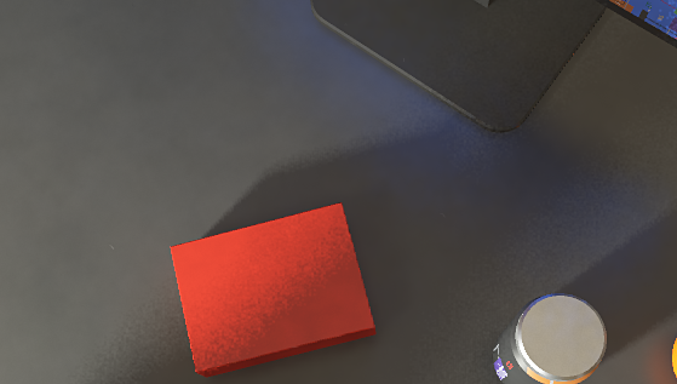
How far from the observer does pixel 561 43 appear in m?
0.804

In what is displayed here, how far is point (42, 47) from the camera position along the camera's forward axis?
843mm

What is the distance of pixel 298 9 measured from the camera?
838mm

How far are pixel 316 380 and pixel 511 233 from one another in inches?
7.84

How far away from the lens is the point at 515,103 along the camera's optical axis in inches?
31.14

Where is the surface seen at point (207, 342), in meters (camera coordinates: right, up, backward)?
(-0.101, -0.116, -0.716)

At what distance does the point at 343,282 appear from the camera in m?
0.723

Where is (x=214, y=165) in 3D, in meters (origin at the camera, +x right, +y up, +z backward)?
(-0.107, 0.023, -0.801)

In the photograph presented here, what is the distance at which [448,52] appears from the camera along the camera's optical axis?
2.648ft

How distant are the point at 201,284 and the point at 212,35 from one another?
239 mm

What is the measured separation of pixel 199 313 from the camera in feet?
2.370

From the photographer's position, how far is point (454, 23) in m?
0.815

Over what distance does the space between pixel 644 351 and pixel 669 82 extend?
22.7 centimetres
